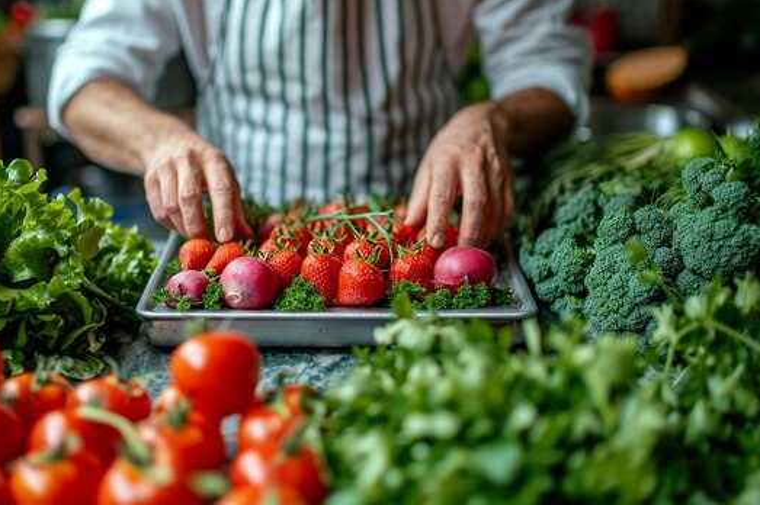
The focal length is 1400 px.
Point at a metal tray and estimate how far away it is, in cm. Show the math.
Location: (308, 321)
Endpoints: (143, 321), (535, 306)
Apparent size = sqrt((535 - 143)^2 + (321 - 306)^2) = 392 px
Physical size: about 36.0 cm
Depth = focal length * physical size / apparent size = 1400 * 36.0 / 392 = 128.6 cm
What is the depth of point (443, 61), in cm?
190.3
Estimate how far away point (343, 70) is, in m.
1.783
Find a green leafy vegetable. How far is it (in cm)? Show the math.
Location: (300, 296)
Endpoints: (275, 301), (323, 296)
Apparent size = sqrt((323 - 275)^2 + (301 - 296)^2) = 48 px
Physical size: about 4.5 cm
Depth = focal length * physical size / apparent size = 1400 * 4.5 / 48 = 131.2 cm
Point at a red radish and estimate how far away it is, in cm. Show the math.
Location: (464, 269)
Endpoints: (433, 272), (494, 264)
Apparent size = sqrt((494 - 433)^2 + (272 - 264)^2) = 62 px
Physical size: about 5.8 cm
Depth = focal length * physical size / apparent size = 1400 * 5.8 / 62 = 131.0 cm
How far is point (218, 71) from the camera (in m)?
1.844
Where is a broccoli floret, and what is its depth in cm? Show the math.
Location: (714, 227)
Endpoints: (709, 160), (717, 276)
Apparent size = sqrt((717 - 709)^2 + (276 - 160)^2) = 116 px
Physical size: about 10.4 cm
Depth = focal length * physical size / apparent size = 1400 * 10.4 / 116 = 125.5 cm
